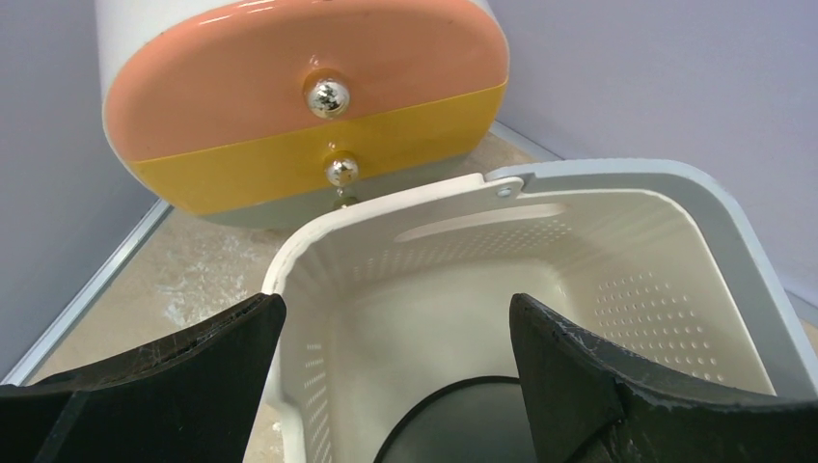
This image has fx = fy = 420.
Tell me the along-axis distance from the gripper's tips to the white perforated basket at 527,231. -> about 5.1 in
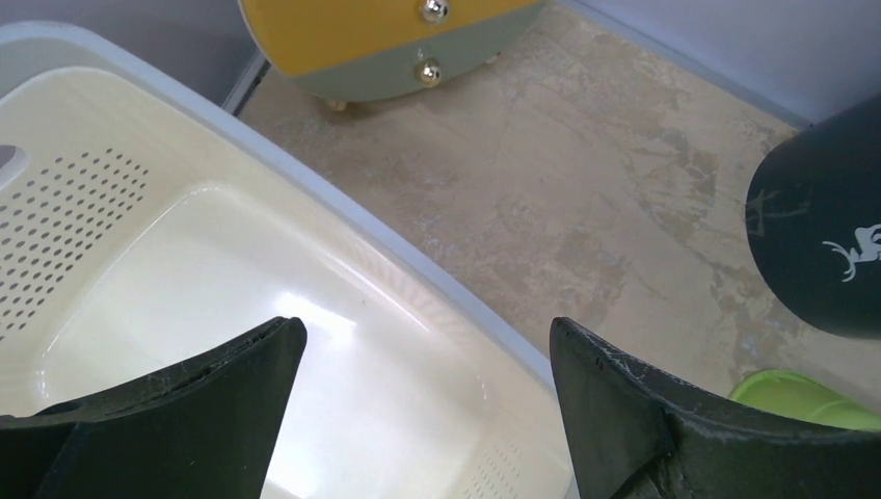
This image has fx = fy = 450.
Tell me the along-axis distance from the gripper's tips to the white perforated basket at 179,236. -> about 7.5 in
